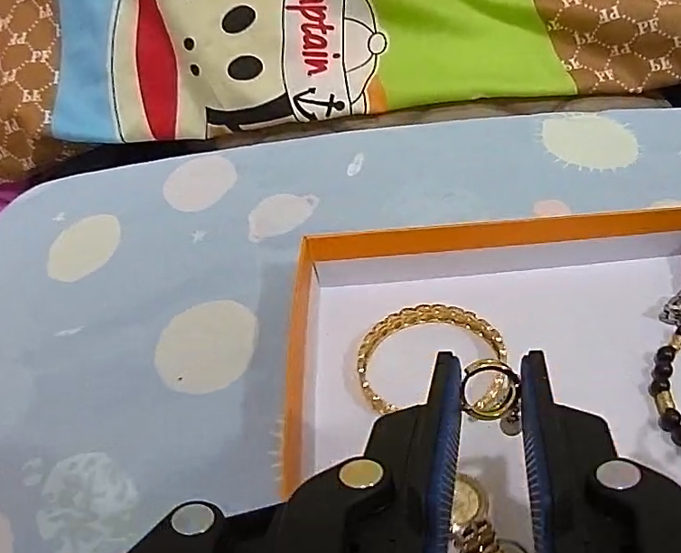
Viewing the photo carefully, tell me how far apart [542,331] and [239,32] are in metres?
0.295

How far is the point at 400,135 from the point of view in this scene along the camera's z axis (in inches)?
13.12

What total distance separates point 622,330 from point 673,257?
0.180ft

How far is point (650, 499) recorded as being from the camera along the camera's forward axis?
6.6 cm

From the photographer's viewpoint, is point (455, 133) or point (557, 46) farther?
point (557, 46)

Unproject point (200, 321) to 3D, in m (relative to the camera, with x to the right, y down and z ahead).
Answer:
(-0.066, 0.021, 0.254)

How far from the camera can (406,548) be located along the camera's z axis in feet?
0.238

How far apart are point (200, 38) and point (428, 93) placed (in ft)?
0.569

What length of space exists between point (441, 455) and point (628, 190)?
0.819 feet

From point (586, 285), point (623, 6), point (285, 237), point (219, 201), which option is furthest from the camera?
point (623, 6)

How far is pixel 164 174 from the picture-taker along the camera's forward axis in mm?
339

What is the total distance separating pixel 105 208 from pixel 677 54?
436mm

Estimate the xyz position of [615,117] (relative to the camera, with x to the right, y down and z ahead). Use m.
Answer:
(0.181, -0.106, 0.327)

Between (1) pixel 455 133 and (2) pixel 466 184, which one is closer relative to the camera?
(2) pixel 466 184

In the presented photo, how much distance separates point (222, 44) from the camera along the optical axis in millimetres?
367

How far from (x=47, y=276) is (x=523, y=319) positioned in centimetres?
25.8

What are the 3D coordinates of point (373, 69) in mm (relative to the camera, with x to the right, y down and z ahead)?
(20, -155, 399)

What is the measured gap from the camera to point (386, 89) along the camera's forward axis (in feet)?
1.290

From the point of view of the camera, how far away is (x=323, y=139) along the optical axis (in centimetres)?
34.0

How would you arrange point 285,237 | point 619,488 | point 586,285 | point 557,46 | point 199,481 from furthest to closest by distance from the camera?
point 557,46
point 285,237
point 586,285
point 199,481
point 619,488

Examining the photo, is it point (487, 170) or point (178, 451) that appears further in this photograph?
point (487, 170)

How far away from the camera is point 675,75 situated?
370mm

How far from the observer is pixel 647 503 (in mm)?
65
